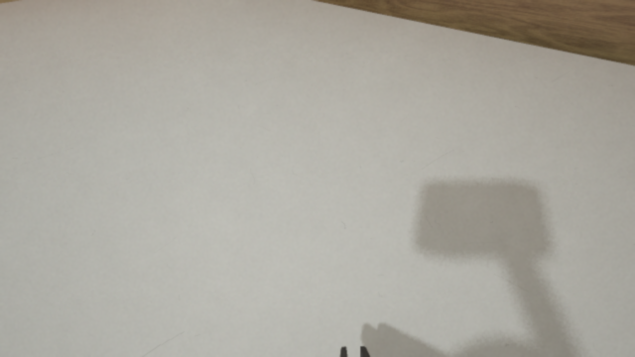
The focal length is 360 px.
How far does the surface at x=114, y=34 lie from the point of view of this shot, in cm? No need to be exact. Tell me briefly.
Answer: Estimated at 58 centimetres.
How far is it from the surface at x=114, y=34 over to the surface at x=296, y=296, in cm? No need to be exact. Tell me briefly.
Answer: 59 centimetres or so.
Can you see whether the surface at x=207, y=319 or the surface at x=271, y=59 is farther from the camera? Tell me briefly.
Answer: Farther: the surface at x=271, y=59
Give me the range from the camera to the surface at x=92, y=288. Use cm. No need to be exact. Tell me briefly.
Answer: Roughly 18 centimetres.
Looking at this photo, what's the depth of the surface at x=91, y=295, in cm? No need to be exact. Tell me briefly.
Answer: Around 18 centimetres.
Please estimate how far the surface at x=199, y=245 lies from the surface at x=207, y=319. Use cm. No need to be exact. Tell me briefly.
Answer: My estimate is 5 centimetres.
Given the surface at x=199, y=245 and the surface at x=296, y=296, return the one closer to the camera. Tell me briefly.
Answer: The surface at x=296, y=296 is the nearer one.
